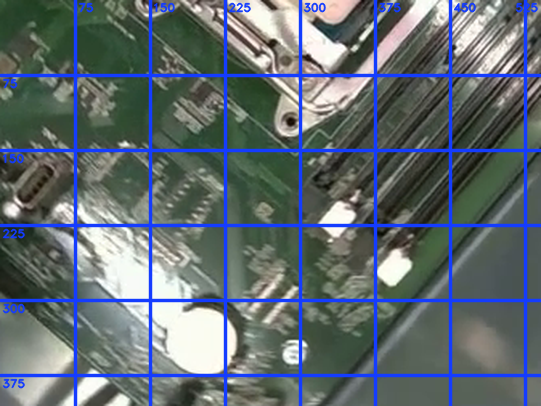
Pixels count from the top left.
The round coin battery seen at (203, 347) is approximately 0.022 meters in width.
